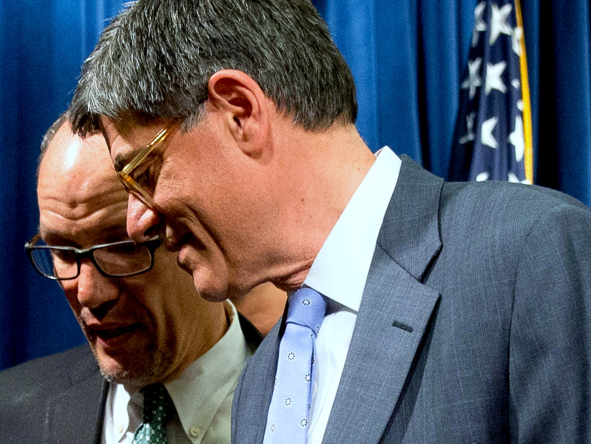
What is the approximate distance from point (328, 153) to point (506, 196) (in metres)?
0.24

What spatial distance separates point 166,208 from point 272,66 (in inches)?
9.3

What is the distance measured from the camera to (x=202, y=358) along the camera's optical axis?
1.67 m

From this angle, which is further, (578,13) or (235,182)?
(578,13)

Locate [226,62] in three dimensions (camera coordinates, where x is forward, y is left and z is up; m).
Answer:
(1.12, 0.09, 0.20)

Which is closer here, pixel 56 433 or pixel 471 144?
pixel 56 433

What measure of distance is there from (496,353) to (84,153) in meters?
0.96

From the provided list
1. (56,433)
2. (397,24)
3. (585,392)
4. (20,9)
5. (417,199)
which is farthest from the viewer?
(397,24)

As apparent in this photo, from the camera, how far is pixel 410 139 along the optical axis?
2771mm

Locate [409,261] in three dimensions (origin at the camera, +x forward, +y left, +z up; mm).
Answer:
(1038, -133, -46)

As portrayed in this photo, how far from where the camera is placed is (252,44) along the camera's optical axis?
1.12 m

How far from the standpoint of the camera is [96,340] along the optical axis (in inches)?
64.4

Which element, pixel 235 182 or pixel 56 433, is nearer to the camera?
pixel 235 182

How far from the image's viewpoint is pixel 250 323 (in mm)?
1816

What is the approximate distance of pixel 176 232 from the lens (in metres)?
1.22

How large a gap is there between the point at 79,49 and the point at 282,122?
1.41m

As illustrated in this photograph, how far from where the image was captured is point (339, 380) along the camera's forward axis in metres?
1.05

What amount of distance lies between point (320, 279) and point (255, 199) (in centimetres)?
13

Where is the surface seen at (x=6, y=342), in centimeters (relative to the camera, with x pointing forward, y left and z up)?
(223, 73, -30)

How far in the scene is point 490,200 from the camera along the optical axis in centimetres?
103

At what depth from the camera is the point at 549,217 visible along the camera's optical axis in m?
0.94

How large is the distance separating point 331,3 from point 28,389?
60.3 inches

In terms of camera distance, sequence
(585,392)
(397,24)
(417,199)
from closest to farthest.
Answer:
(585,392), (417,199), (397,24)
